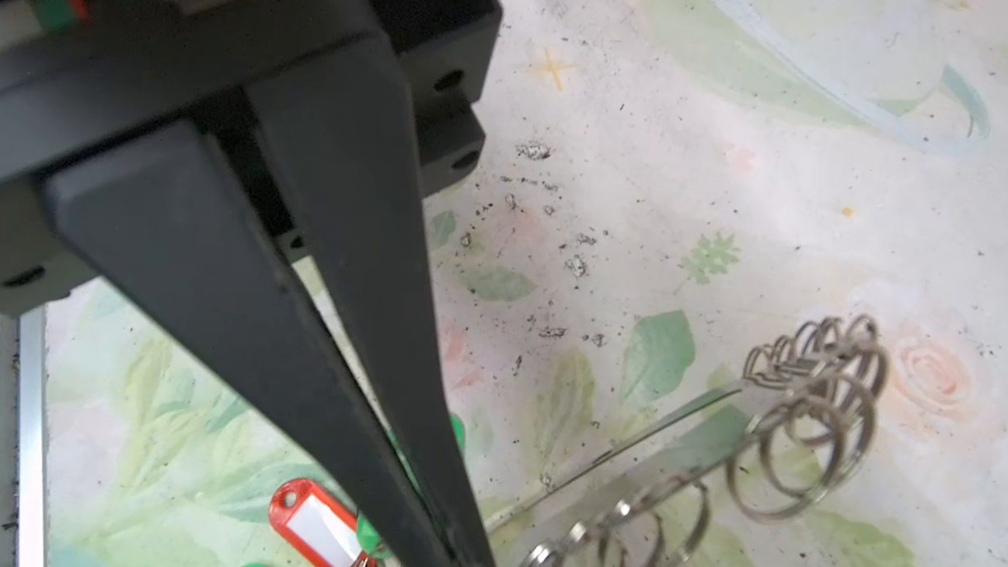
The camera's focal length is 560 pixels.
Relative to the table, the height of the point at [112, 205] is 17.7 centimeters.
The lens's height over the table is 23.4 centimeters.
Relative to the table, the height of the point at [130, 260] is 17.3 centimeters.
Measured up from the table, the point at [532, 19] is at 0.0 centimeters.
